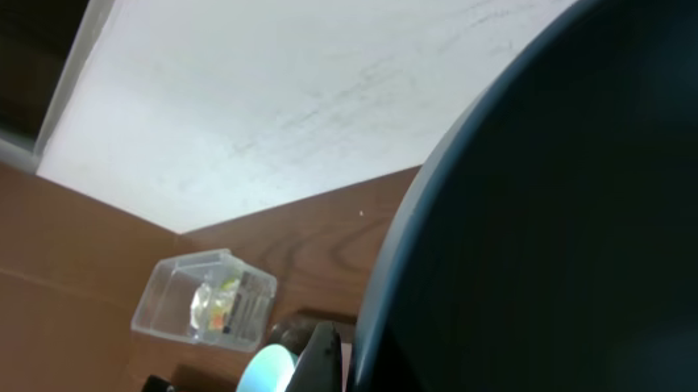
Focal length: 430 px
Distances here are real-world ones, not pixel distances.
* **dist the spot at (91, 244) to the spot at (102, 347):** 0.249 m.
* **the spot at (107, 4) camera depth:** 0.424 m.
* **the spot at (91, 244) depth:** 1.040 m.
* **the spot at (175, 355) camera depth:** 0.824 m.
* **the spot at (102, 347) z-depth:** 1.013 m.
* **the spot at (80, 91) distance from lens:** 0.587 m.
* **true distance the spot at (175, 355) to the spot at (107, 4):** 0.645 m.
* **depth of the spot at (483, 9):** 0.307 m.
